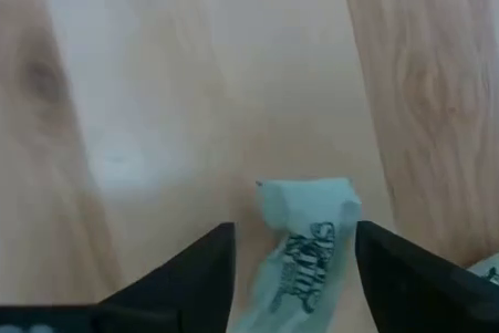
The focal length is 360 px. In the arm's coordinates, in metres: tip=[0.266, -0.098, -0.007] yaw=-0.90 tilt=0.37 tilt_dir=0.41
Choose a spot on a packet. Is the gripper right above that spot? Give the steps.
Packet: pixel (297, 267)
Spot straight below the gripper: (300, 239)
Error right in the image: about -0.001 m
Error up in the image: about -0.008 m
Image right, in the arm's axes = (cos(yaw), sin(yaw)) = (cos(-0.90), sin(-0.90)) = (0.622, -0.783)
Image up, in the arm's axes = (-sin(yaw), cos(yaw)) = (0.783, 0.622)
Move = error right * image right + error up * image up = -0.001 * (0.622, -0.783) + (-0.008) * (0.783, 0.622) = (-0.007, -0.004) m
Target = tip + move = (0.266, -0.098) + (-0.007, -0.004) = (0.259, -0.102) m
Distance to move = sqrt((-0.007)^2 + (-0.004)^2) = 0.008 m
Lined up (within 0.02 m)? 0.008 < 0.02, so yes
